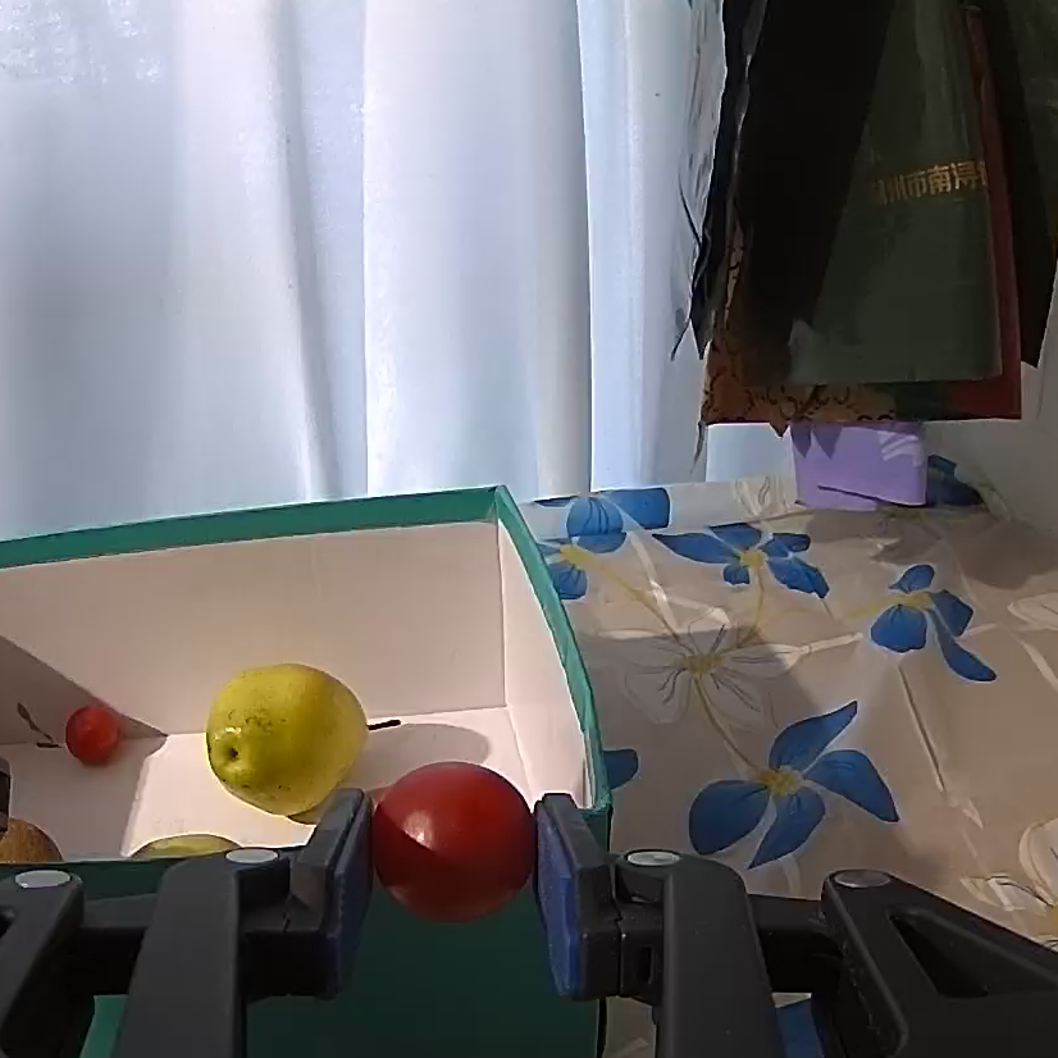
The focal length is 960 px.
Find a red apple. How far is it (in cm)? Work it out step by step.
Pixel: (454, 835)
Edges: (452, 762), (452, 921)
Size in pixels = 921 - 762 = 159 px
True size ≈ 2.3 cm
Distance = focal length × true size / size in pixels = 960 × 2.3 / 159 = 13.9 cm
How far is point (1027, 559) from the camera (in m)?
0.516
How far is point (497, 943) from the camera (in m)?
0.228
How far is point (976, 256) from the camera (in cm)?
31.3
